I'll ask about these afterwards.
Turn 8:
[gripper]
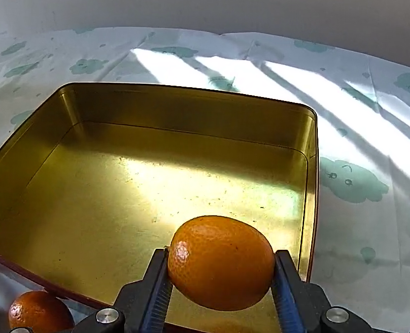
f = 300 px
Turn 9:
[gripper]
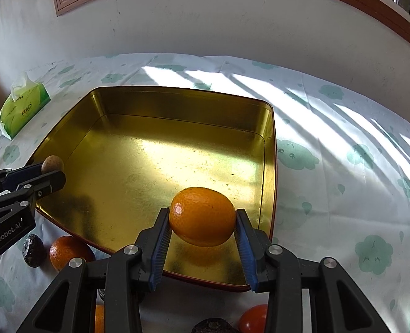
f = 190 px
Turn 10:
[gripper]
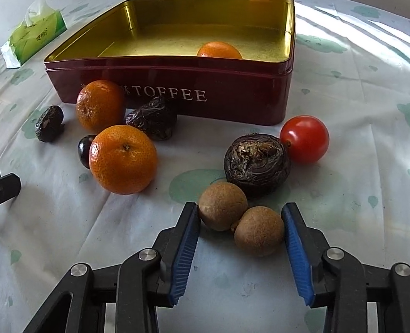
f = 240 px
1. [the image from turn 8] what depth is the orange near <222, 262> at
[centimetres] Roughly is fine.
About 10 centimetres.
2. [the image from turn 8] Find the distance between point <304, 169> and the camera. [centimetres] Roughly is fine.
Approximately 24 centimetres.
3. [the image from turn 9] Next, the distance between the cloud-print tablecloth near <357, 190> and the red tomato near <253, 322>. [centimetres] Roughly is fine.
Roughly 19 centimetres in a straight line.
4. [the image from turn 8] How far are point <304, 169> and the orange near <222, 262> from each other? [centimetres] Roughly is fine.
Roughly 16 centimetres in a straight line.
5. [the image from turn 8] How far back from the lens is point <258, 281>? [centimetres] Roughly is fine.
10 centimetres.
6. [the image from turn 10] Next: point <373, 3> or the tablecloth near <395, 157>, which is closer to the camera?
The tablecloth near <395, 157>, I think.
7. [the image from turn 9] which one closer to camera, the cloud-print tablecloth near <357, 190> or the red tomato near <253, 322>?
That would be the red tomato.
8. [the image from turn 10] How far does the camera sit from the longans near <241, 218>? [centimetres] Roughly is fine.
Its depth is about 11 centimetres.
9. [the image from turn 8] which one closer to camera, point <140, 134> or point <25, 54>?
Point <140, 134> sits closer.
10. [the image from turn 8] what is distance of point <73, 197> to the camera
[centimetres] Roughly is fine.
The depth is 23 centimetres.
